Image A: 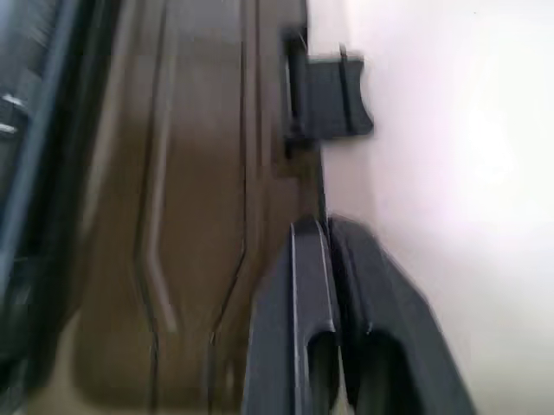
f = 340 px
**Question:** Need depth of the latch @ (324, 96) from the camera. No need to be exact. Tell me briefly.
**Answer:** Close to 109 mm.

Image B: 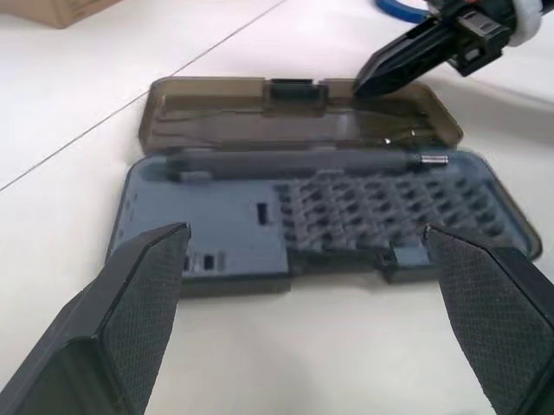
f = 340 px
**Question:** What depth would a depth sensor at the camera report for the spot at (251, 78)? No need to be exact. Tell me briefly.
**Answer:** Maybe 261 mm.

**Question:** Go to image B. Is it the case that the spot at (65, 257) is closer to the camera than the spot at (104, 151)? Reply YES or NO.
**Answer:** YES.

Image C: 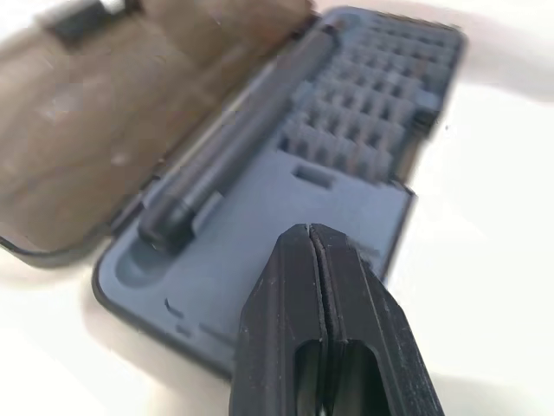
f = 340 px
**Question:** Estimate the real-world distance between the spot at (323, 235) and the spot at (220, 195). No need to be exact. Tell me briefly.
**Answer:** Close to 47 mm.

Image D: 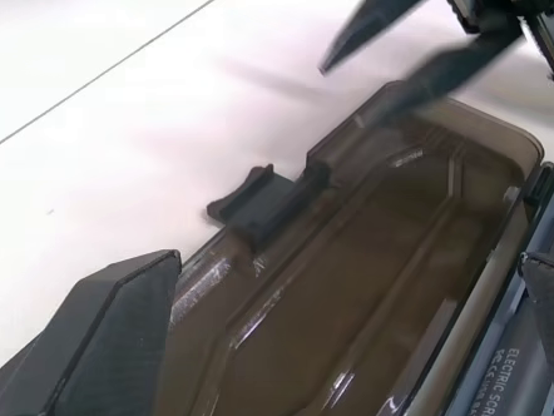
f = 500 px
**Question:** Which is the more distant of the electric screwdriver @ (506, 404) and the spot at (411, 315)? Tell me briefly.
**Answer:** The spot at (411, 315), by depth.

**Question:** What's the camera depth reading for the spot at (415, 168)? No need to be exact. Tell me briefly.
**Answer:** Close to 215 mm.

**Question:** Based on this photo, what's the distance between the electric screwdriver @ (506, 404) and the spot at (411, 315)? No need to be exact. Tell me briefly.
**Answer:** It's about 42 mm.

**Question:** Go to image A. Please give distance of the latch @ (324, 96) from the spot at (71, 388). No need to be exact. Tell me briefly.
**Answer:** They're about 107 mm apart.

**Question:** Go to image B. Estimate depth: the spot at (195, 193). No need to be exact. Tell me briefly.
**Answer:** About 179 mm.

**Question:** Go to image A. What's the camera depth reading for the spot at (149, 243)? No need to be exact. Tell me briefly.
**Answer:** 95 mm, roughly.

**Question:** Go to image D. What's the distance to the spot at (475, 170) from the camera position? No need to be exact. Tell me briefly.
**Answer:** 213 mm.

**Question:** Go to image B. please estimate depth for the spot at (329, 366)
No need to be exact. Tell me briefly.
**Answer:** About 136 mm.

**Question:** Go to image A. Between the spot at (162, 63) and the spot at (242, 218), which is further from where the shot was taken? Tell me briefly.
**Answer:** That's the spot at (162, 63).

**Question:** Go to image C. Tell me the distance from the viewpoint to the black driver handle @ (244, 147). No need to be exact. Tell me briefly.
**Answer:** 133 mm, roughly.

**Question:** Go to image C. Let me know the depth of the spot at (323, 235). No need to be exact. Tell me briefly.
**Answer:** Depth: 91 mm.

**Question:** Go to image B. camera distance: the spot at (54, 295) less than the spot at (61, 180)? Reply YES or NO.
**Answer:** YES.

